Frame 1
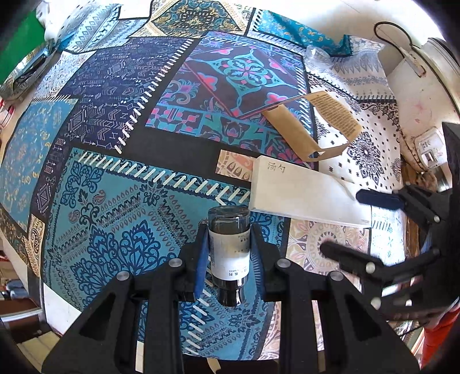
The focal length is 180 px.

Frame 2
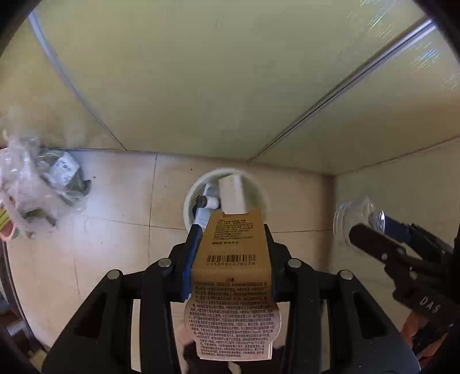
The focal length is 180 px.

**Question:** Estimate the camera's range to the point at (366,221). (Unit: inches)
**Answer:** From the lens, the point at (366,221) is about 15.3 in away.

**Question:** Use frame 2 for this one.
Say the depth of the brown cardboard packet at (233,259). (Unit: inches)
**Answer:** The picture puts the brown cardboard packet at (233,259) at a depth of 3.2 in.

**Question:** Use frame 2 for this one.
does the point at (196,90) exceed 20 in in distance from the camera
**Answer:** no

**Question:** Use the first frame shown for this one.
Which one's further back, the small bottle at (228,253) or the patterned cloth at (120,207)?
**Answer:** Between the small bottle at (228,253) and the patterned cloth at (120,207), the object deeper in the scene is the patterned cloth.

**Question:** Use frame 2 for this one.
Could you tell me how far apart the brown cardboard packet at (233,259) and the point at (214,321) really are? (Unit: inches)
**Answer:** The brown cardboard packet at (233,259) and the point at (214,321) are 1.4 in apart.

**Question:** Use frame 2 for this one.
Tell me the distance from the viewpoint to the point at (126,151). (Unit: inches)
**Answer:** The point at (126,151) is at a depth of 17.0 in.

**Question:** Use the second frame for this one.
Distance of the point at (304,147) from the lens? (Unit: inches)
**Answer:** The distance from the camera to the point at (304,147) is 14.4 in.

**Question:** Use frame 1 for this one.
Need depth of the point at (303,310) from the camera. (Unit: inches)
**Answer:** The estimated depth of the point at (303,310) from the camera is 1.8 in.

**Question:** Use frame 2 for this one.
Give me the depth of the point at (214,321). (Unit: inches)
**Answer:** The distance from the camera to the point at (214,321) is 2.6 in.

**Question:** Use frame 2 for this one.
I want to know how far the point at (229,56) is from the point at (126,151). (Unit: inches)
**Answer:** Between the point at (229,56) and the point at (126,151), the distance is 16.1 in.

